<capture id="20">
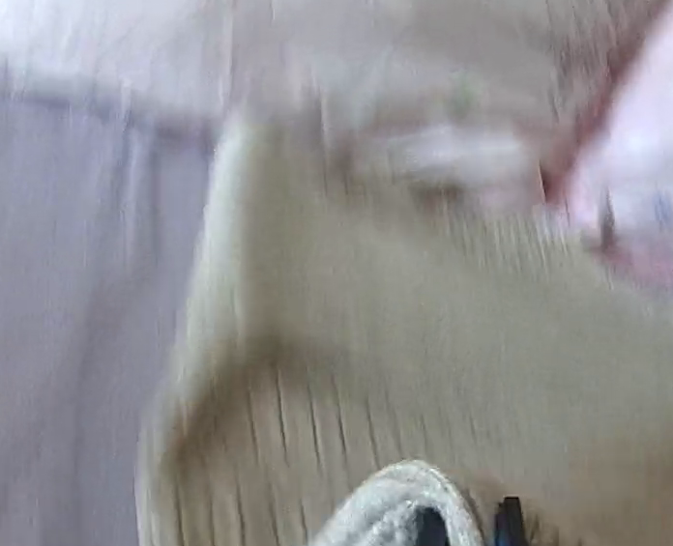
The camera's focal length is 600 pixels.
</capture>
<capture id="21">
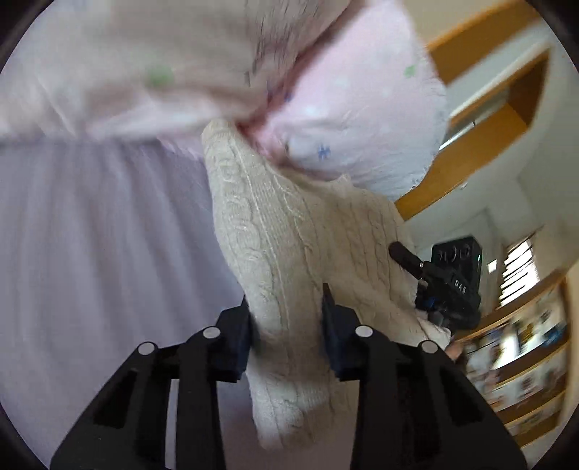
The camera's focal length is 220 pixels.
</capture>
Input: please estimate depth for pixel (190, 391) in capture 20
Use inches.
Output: 7.6 inches.
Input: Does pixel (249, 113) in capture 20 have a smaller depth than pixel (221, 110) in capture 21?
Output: No.
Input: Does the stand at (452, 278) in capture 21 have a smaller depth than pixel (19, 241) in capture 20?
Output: Yes.
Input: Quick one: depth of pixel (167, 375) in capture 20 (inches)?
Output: 8.1 inches.
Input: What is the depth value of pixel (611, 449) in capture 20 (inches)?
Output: 10.2 inches.
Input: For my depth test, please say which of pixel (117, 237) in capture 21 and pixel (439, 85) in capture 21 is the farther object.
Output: Pixel (439, 85) in capture 21.
